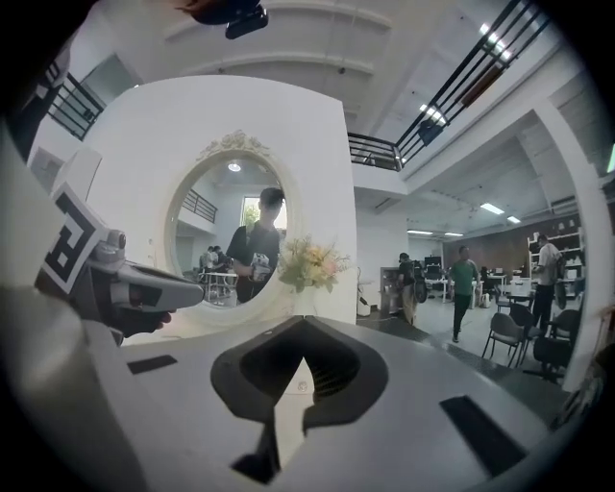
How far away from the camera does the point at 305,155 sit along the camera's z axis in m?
0.504

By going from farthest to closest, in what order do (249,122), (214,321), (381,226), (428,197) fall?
1. (381,226)
2. (428,197)
3. (249,122)
4. (214,321)

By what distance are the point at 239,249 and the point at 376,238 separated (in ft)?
12.015

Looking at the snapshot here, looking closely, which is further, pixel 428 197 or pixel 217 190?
pixel 428 197

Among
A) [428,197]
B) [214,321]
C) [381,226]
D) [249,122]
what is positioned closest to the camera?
[214,321]

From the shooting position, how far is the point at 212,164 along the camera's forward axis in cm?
47.6

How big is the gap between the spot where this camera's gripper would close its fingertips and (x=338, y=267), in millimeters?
244

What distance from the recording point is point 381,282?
3348mm

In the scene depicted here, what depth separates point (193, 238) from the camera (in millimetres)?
452

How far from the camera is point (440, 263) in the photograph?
158.17 inches

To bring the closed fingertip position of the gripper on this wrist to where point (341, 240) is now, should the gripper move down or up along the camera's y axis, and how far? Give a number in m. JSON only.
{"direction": "up", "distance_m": 0.063}

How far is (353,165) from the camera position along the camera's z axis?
2.247m

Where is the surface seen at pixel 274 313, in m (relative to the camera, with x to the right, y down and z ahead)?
(-0.100, 0.214, 0.411)

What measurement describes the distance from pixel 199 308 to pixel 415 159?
10.306 ft

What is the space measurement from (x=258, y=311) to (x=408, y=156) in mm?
3686

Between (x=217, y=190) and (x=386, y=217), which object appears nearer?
(x=217, y=190)

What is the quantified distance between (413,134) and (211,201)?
148.76 inches

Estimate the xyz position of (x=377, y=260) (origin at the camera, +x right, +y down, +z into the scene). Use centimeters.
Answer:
(176.8, 43.6, 343.7)

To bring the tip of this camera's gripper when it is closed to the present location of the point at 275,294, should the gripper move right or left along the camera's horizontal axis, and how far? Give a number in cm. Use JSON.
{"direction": "left", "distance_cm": 8.7}

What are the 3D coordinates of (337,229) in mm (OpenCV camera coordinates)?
(106, -50, 492)

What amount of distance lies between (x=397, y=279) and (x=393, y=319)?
1.056m

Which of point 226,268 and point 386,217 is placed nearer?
point 226,268

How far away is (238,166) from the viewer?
48.8cm

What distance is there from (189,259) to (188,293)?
419mm

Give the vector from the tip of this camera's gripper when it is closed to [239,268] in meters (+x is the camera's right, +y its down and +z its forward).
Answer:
(-0.212, 0.028, 0.335)

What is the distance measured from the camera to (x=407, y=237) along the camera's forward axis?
359.8cm

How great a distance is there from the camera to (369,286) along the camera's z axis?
10.954ft
